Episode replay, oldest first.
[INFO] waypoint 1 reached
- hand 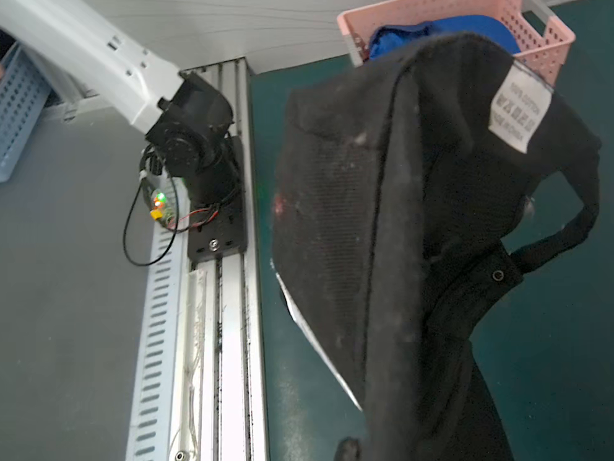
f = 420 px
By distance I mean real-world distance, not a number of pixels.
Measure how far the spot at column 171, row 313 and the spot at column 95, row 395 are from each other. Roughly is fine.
~10 centimeters.
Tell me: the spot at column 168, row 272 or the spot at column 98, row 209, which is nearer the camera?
The spot at column 168, row 272.
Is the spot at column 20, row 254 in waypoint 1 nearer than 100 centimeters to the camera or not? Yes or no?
Yes.
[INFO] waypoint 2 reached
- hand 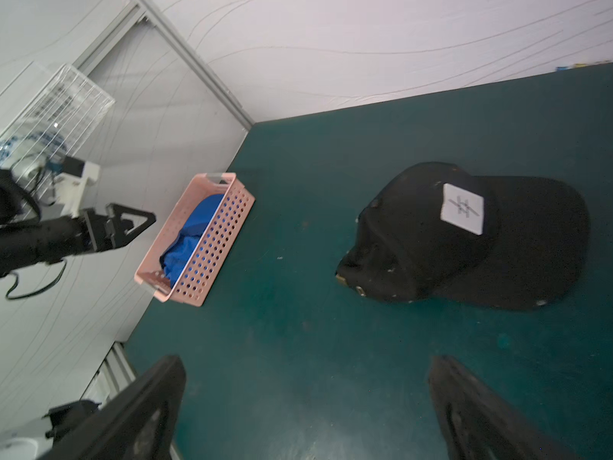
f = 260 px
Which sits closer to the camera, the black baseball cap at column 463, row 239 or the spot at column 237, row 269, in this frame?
The black baseball cap at column 463, row 239.
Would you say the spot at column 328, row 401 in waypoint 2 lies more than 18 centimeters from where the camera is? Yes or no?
Yes.
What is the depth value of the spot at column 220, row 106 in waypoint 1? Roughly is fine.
~49 centimeters.
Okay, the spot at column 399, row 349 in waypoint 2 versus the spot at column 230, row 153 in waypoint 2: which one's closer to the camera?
The spot at column 399, row 349 in waypoint 2.
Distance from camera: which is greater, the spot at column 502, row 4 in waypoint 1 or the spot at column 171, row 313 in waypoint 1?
The spot at column 502, row 4 in waypoint 1.
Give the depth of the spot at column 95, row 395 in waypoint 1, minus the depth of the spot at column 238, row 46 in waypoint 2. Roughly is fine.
-18 centimeters.
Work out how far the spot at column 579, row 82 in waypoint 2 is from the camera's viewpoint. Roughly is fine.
~37 centimeters.
